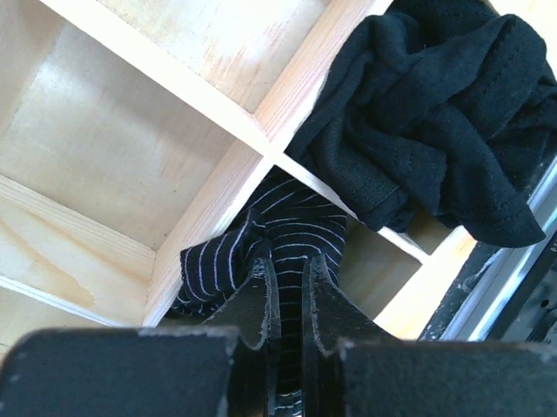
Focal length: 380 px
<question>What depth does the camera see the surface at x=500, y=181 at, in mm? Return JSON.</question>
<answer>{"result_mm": 108}</answer>
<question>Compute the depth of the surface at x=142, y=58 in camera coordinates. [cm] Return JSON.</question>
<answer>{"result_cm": 9.7}</answer>
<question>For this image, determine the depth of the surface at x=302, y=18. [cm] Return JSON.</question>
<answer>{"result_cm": 14.8}</answer>
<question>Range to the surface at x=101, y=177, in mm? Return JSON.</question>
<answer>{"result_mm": 158}</answer>
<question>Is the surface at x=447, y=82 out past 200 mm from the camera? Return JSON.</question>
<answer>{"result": false}</answer>
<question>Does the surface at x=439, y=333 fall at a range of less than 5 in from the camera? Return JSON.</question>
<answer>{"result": false}</answer>
